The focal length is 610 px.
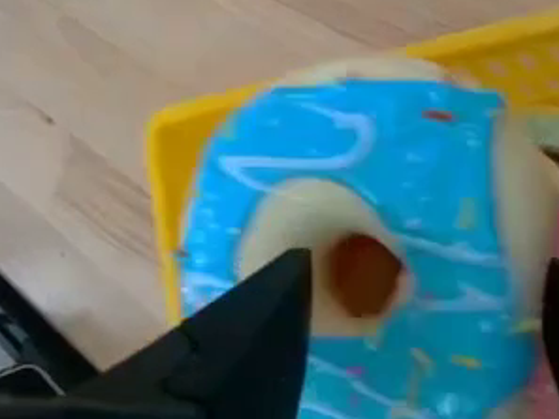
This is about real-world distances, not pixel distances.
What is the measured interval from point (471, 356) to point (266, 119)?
0.051 m

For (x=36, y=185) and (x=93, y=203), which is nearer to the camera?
(x=93, y=203)

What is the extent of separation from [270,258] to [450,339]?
0.033 m

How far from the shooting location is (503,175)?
88mm

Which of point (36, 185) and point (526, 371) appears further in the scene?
point (36, 185)

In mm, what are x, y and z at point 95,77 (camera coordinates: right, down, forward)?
(-79, -58, 279)

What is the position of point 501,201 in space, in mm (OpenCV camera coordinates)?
(33, -1, 87)

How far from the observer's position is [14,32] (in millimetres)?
311

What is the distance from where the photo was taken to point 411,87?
94 mm

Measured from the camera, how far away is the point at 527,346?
9.0 centimetres

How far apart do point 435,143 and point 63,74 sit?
0.241m

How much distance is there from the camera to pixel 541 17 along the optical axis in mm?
109

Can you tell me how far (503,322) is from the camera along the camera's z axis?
8.8 centimetres

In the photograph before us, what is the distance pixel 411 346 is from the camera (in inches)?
3.74

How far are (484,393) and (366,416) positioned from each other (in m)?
0.020

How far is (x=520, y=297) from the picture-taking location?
8.8cm

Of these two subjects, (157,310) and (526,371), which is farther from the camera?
(157,310)
